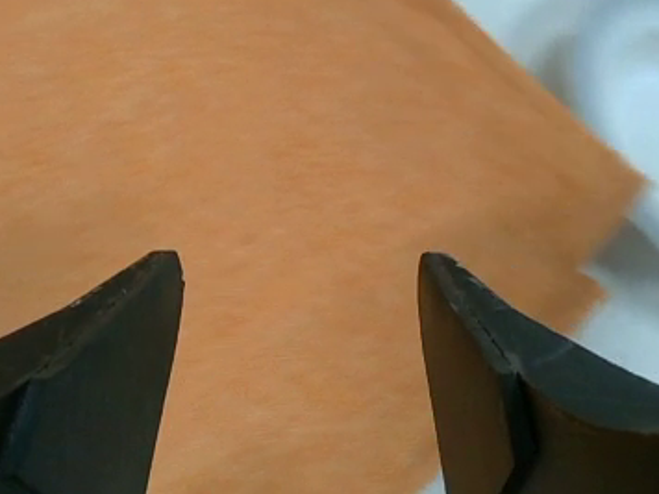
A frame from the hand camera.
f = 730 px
Is the point at (x=526, y=167) more remote from the camera than the point at (x=635, y=100)? Answer in JSON.
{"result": false}

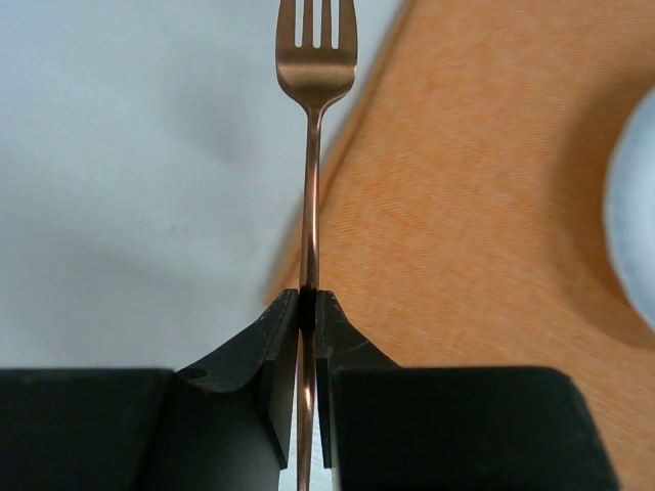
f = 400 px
Is the point at (x=528, y=231) more remote from the camera than the point at (x=307, y=281)? Answer in JSON.
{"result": true}

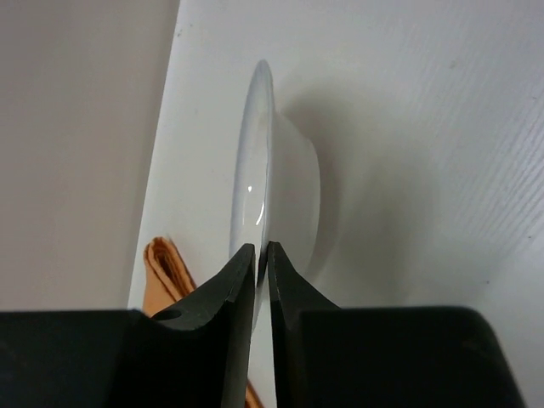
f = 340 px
Is the point at (x=284, y=297) more remote from the camera than the point at (x=370, y=303)? Answer in JSON.
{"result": false}

